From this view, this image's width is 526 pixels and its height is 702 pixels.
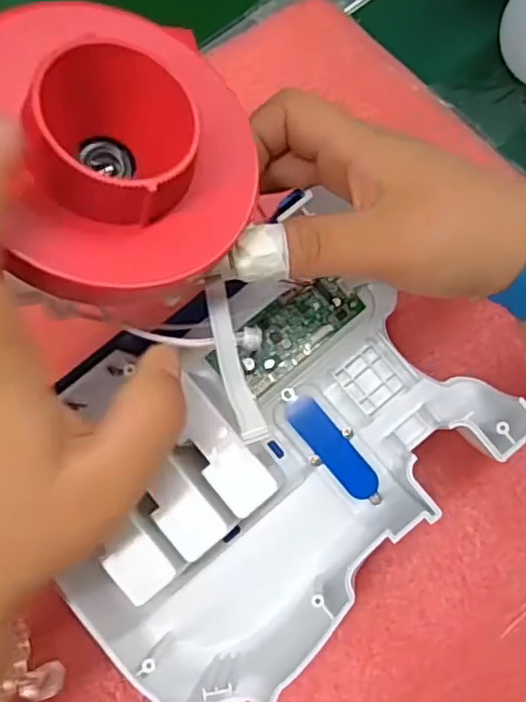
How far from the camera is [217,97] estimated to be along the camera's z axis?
7.94 inches

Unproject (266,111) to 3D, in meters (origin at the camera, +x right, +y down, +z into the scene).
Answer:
(0.002, -0.087, 0.238)

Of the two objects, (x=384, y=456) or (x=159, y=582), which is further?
(x=384, y=456)

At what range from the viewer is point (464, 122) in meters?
0.356

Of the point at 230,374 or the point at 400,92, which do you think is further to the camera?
the point at 400,92

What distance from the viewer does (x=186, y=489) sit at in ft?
0.791

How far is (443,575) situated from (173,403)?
0.153 meters

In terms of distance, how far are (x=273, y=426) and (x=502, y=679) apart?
145 millimetres

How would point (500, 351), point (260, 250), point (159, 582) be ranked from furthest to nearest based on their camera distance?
point (500, 351), point (159, 582), point (260, 250)

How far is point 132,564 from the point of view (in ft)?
0.786

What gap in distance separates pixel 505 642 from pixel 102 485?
0.188 metres

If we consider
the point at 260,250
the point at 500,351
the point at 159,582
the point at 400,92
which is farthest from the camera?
the point at 400,92

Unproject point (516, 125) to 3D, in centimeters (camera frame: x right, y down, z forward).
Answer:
(14.9, -13.2, 36.8)

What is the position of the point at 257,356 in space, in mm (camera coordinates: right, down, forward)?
(-1, 3, 297)

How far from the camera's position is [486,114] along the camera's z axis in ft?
1.255

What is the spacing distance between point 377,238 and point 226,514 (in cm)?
11.3

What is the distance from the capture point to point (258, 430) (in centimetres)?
21.9

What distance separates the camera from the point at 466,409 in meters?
0.278

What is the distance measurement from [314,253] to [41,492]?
10.8 cm

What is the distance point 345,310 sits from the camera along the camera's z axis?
29.8 centimetres

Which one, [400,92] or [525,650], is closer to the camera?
[525,650]

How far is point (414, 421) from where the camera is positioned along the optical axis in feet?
0.922

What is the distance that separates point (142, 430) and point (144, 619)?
12.0 centimetres
